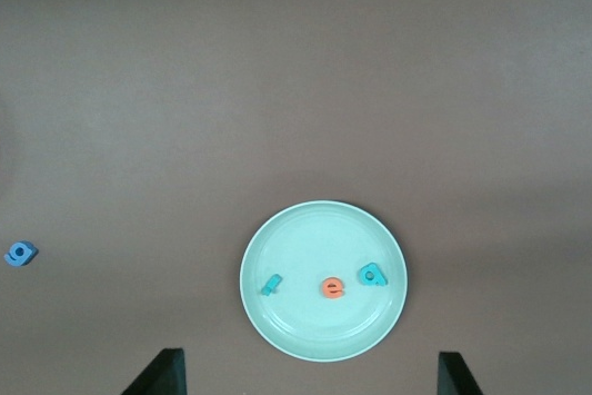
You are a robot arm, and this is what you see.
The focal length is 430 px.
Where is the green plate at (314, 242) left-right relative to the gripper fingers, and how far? left by 2.1 cm
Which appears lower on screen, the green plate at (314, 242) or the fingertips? the fingertips
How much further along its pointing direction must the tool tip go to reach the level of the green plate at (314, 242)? 35.8 cm
